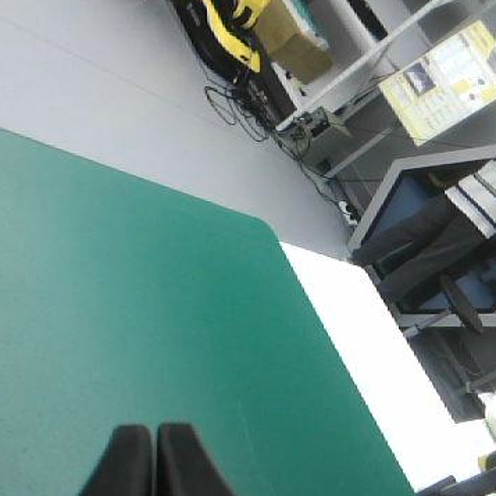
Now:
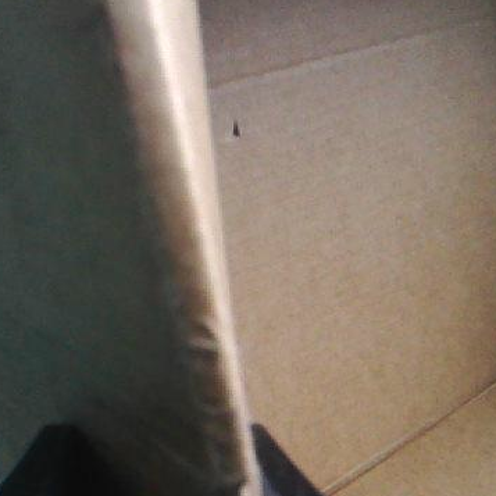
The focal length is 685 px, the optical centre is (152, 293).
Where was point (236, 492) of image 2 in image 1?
moved
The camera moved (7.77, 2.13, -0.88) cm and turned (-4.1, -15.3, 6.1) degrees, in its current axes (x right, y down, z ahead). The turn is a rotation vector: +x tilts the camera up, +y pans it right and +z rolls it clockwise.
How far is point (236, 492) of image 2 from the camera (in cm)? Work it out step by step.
Same point in image 1: it moved, so can't triangulate
Estimated depth ≈ 9.0 cm
